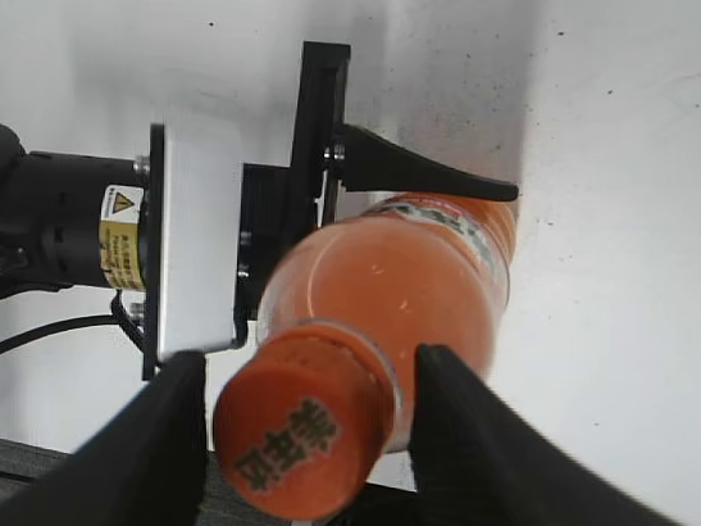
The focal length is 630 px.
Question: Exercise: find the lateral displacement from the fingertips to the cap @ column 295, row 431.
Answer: 0.3 centimetres left.

